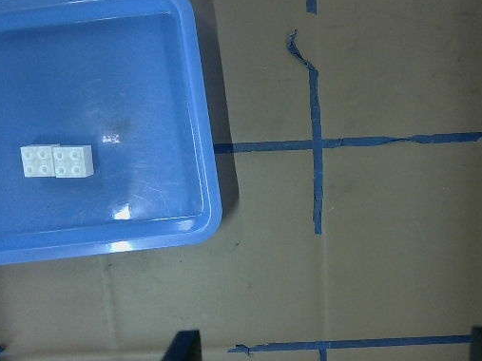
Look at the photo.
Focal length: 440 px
sideways alignment to the tray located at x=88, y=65: left: 0.234m
forward end effector travel left to the tray: 0.318m
EE-frame vertical error the tray: up: 0.142m
